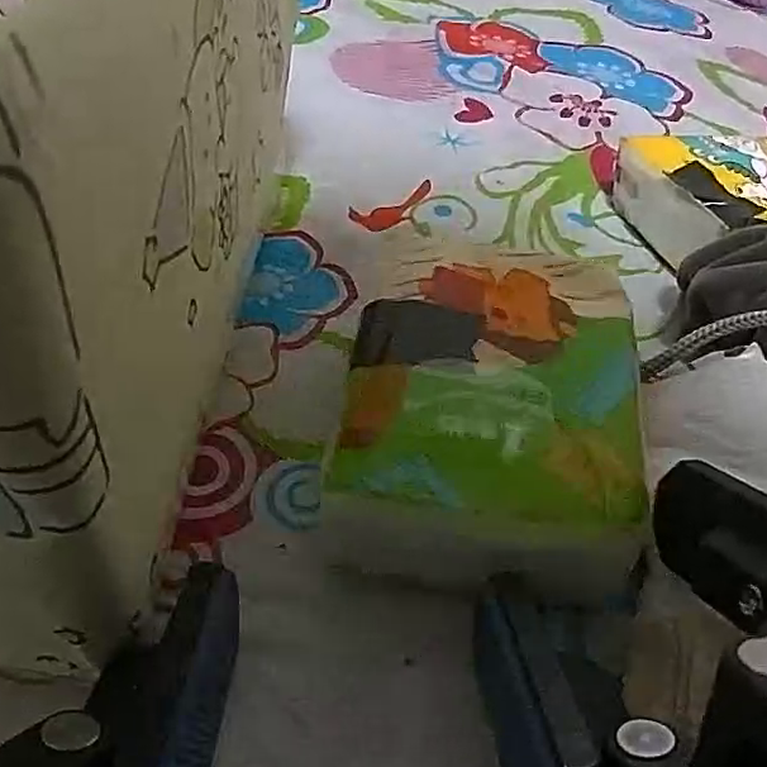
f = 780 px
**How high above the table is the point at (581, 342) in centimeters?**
It's 2.4 cm up.

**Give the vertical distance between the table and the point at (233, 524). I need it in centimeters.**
It's 0.0 cm up.

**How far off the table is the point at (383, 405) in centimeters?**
It's 2.4 cm up.

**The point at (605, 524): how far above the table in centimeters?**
It's 2.4 cm up.

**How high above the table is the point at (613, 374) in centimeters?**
Its height is 2.4 cm.

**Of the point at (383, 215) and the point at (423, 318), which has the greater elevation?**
It's the point at (423, 318).

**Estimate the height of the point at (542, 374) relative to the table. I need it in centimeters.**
It's 2.4 cm up.

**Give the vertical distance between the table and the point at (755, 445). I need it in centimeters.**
It's 2.1 cm up.

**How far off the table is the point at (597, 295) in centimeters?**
It's 2.4 cm up.

